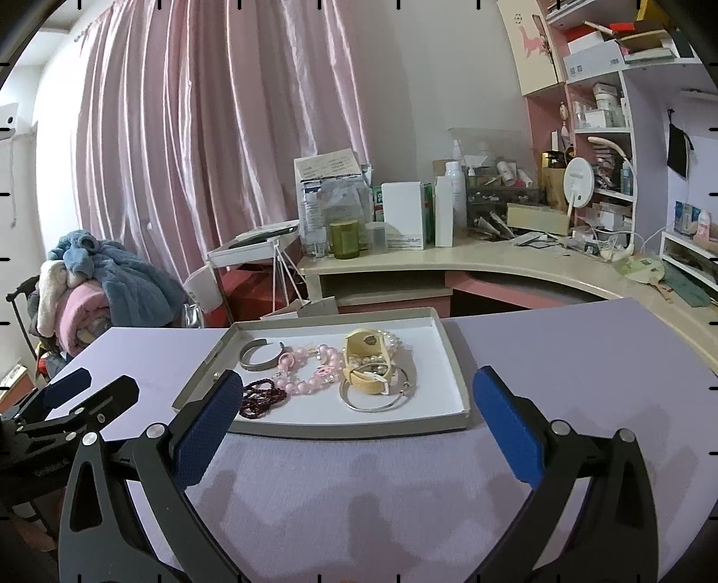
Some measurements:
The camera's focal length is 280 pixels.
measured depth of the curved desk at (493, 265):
23 inches
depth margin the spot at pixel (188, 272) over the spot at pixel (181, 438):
39 inches
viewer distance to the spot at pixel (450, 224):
28 inches
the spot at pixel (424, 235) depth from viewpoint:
29 inches
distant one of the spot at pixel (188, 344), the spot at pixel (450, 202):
the spot at pixel (450, 202)
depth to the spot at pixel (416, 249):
29 inches
